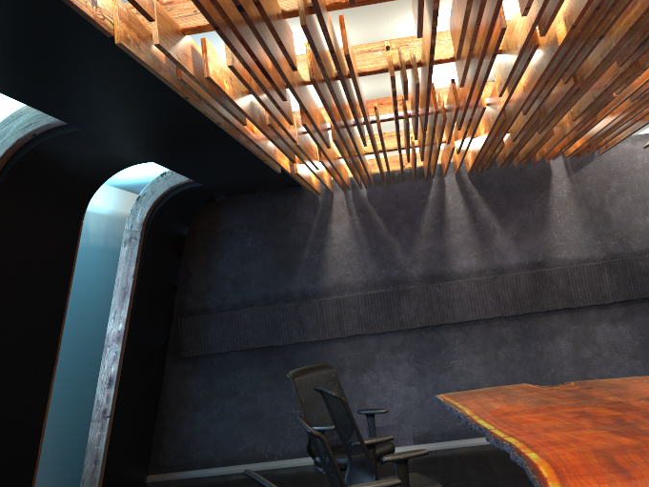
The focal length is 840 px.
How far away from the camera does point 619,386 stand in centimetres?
695

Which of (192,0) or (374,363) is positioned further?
(374,363)

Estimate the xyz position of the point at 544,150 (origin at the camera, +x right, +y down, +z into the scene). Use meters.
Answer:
(2.32, -0.98, 8.87)

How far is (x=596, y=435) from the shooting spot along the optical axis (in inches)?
207

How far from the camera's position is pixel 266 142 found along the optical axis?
6574 millimetres

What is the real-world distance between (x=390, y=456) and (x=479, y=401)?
1.86 m

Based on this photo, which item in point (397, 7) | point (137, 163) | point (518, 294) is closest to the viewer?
point (397, 7)

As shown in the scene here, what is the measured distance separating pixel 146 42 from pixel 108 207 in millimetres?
7702

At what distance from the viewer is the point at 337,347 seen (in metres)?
9.97

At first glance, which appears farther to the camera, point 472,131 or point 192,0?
point 472,131

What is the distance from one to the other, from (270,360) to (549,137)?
421cm

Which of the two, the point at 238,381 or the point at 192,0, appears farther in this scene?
the point at 238,381

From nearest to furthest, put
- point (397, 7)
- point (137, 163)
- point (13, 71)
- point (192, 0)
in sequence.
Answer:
point (192, 0) < point (13, 71) < point (397, 7) < point (137, 163)

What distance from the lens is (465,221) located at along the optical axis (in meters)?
9.88

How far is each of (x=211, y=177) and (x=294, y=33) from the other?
2.84 m

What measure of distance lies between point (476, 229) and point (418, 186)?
808 mm

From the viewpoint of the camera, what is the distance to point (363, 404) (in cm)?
992

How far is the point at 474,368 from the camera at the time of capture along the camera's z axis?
981 cm

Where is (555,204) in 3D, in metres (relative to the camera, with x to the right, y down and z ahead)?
(2.64, -0.46, 9.79)

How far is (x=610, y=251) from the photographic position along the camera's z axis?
382 inches

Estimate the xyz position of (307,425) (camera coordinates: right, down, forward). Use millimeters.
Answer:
(-86, 846, 4240)

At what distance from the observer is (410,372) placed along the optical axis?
9.88m

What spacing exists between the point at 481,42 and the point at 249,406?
6.71m
